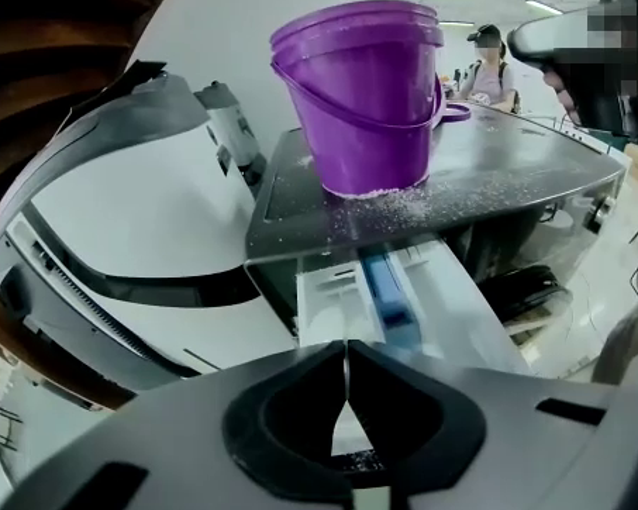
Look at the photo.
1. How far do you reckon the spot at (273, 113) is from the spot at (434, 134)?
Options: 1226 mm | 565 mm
1226 mm
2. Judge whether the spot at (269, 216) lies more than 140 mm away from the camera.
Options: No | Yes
Yes
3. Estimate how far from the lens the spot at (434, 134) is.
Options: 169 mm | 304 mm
304 mm
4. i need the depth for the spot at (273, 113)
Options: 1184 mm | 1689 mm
1184 mm
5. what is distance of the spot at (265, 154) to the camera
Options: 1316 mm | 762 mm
1316 mm
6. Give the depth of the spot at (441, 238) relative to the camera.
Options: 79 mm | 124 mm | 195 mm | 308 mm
195 mm
